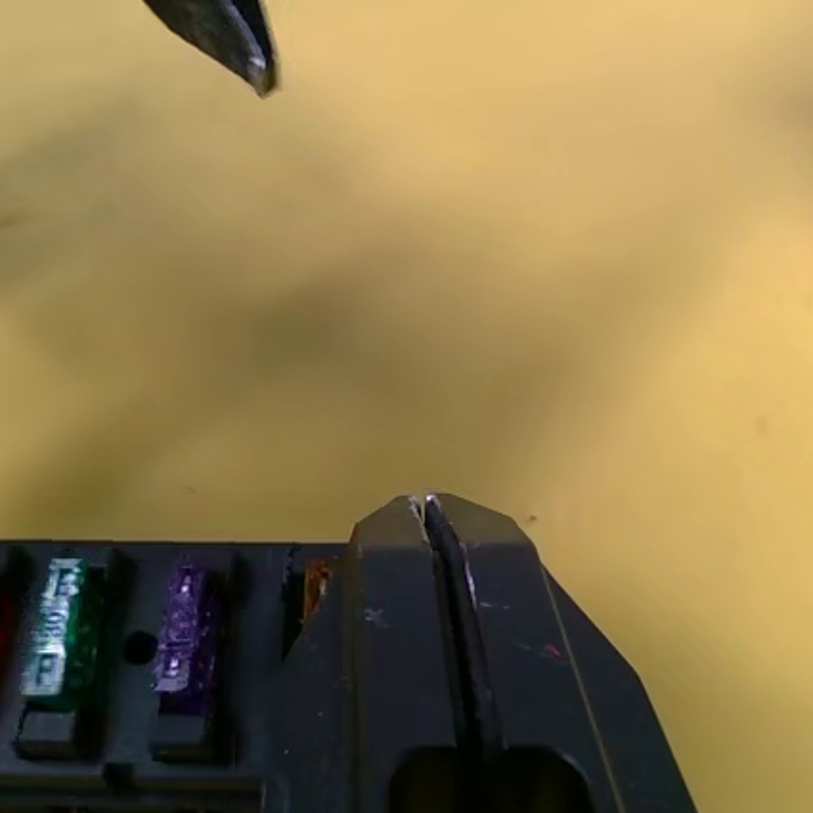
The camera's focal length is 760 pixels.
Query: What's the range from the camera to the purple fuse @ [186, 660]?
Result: It's 95 mm away.
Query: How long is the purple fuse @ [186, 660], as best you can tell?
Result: around 20 mm
